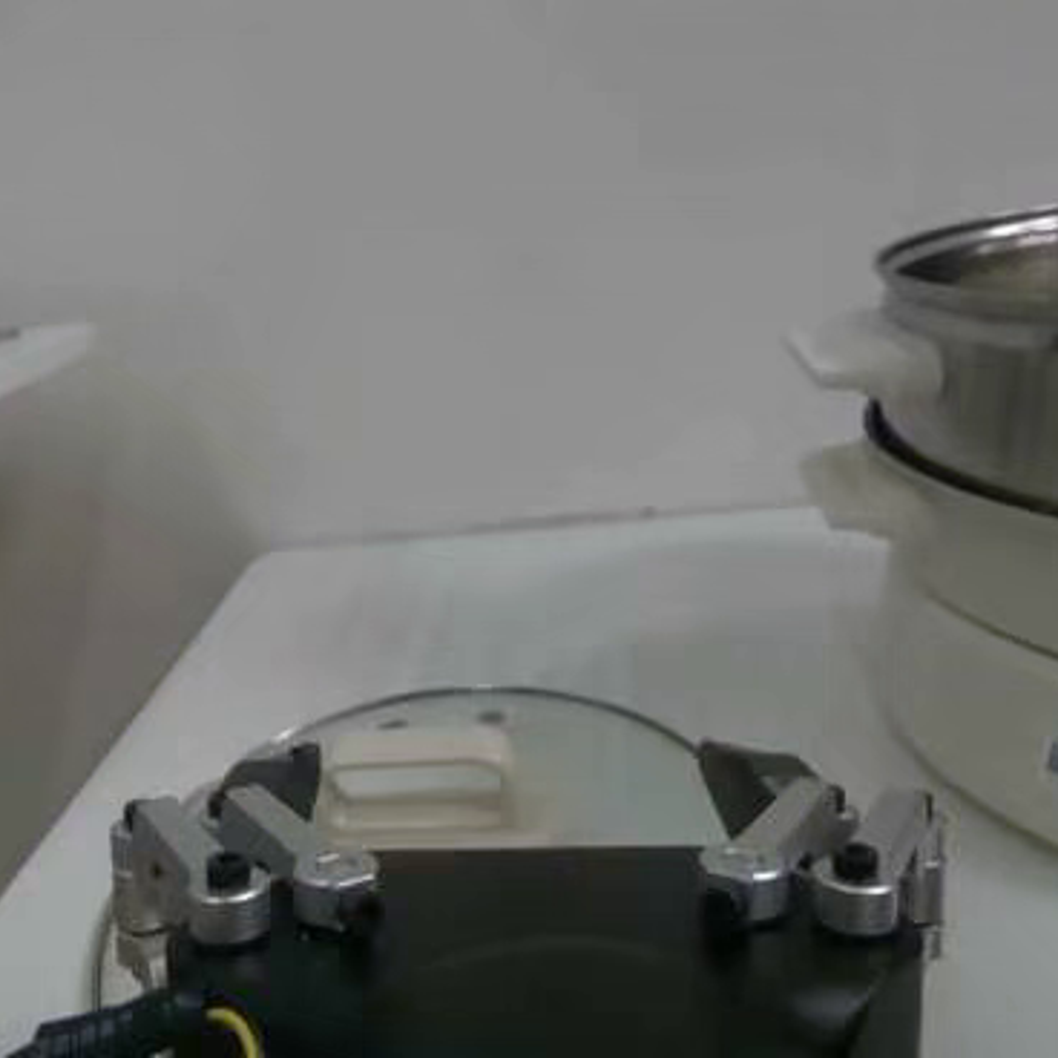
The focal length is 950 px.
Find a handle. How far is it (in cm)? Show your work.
Pixel: (861, 355)
Opposite edges: (794, 356), (938, 356)
Span in pixels = 938 − 794 = 144 px
Physical span ≈ 5.5 cm
Distance = focal length × physical span ÷ span in pixels = 950 × 5.5 ÷ 144 = 36.3 cm
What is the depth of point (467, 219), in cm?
68.1
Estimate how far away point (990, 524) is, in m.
0.341
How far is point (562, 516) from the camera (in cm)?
75.9
